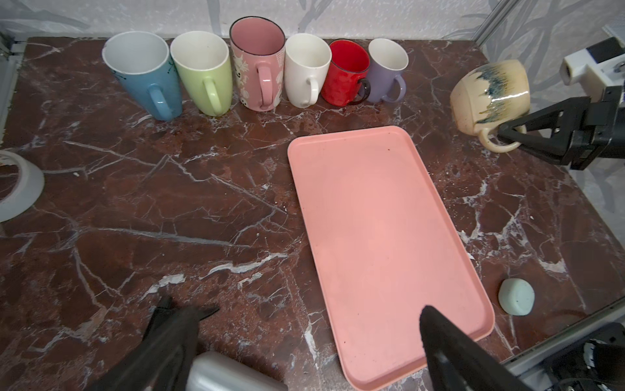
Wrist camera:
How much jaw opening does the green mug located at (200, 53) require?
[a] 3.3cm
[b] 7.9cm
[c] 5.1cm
b
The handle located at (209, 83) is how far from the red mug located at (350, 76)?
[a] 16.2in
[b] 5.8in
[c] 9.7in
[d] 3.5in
c
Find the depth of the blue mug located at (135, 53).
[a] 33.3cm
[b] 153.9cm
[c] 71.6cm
a
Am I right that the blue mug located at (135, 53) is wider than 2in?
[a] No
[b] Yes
b
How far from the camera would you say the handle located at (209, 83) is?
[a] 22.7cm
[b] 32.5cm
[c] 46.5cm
b
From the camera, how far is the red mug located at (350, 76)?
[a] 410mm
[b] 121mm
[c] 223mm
a
